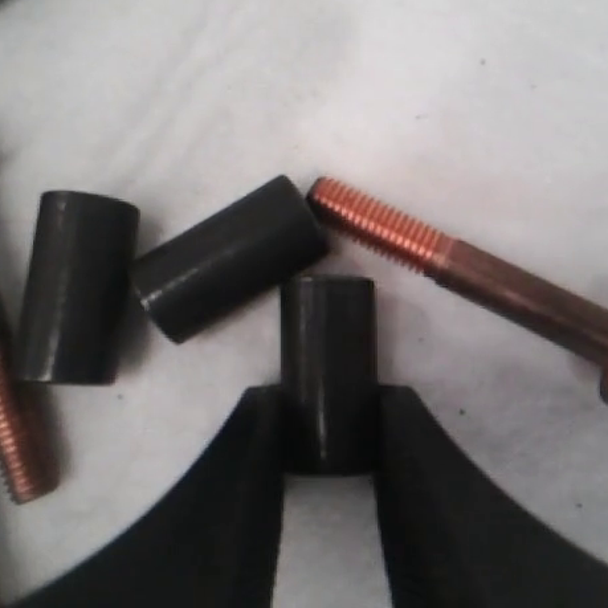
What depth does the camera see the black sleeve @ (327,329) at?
10.8 cm
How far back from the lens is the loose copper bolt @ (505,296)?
11.0 cm
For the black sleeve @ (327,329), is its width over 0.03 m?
no
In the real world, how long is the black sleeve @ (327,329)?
3.2 cm
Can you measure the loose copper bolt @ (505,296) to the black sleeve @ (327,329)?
3.0 cm
